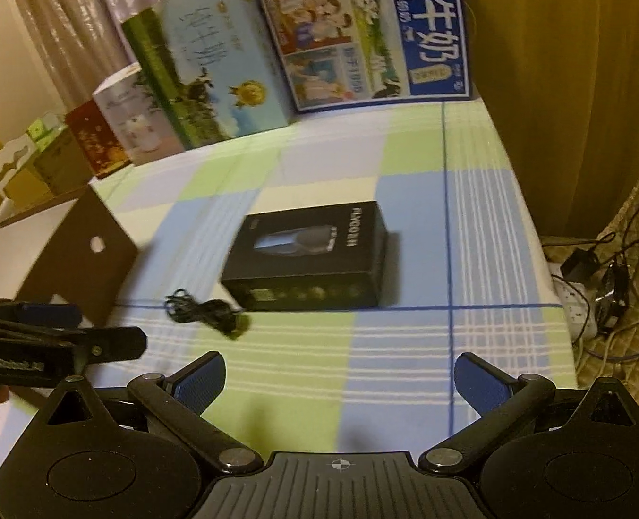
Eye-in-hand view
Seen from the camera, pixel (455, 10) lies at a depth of 35.6 centimetres.
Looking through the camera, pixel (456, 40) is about 39.1 centimetres away.
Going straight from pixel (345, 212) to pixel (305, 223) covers 3.5 centimetres.
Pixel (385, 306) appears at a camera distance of 27.6 centimetres.
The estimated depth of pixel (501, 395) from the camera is 8.9 centimetres.
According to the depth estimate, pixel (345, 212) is 29.3 centimetres from the camera.
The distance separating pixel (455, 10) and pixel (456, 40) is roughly 4.6 centimetres.
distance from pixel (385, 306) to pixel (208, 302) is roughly 15.6 centimetres
